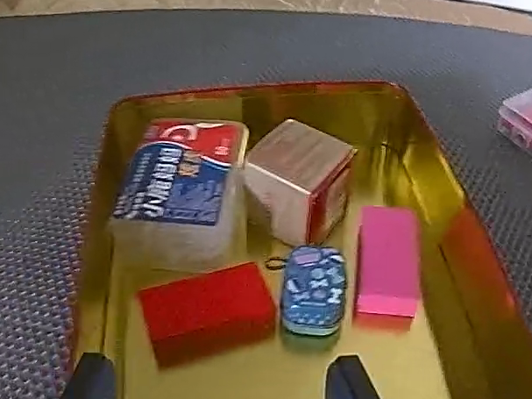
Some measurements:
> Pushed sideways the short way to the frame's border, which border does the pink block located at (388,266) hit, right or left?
right
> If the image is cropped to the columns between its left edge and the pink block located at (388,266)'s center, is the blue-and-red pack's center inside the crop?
yes
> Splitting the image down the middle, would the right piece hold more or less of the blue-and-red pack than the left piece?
less
